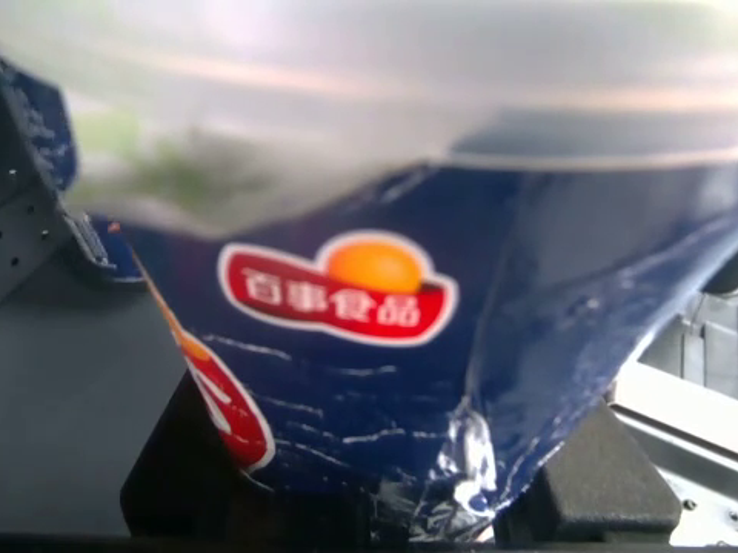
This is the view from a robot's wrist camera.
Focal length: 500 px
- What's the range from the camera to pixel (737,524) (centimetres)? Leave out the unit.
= 39.7
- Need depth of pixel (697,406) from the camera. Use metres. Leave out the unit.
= 0.428
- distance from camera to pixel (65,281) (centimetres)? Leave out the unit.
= 29.4
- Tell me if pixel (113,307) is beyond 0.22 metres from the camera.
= yes
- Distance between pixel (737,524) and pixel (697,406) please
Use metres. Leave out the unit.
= 0.088
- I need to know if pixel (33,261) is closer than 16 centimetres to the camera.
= no
